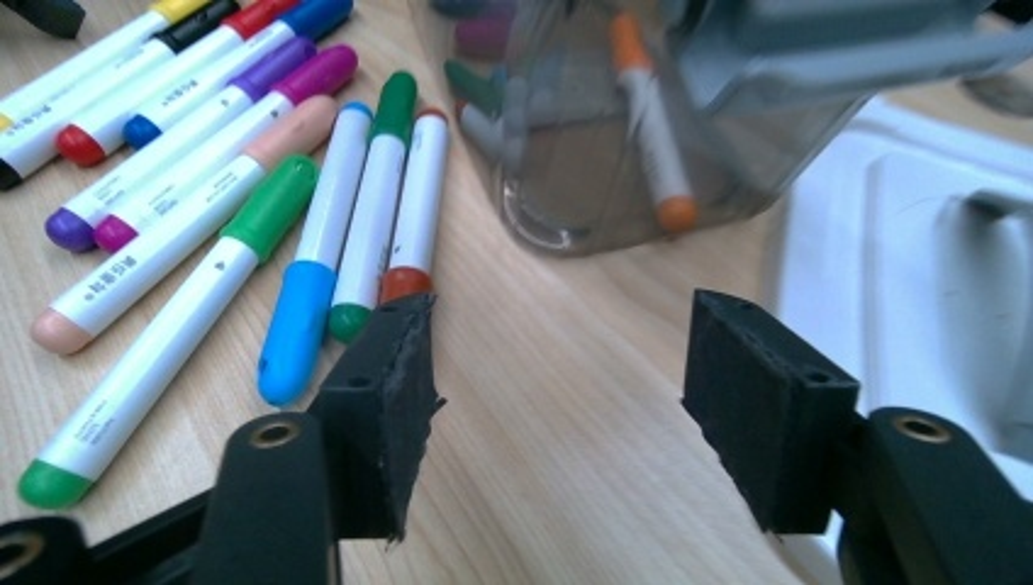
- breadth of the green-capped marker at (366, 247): 0.6 inches
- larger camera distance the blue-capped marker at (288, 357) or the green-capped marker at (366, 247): The green-capped marker
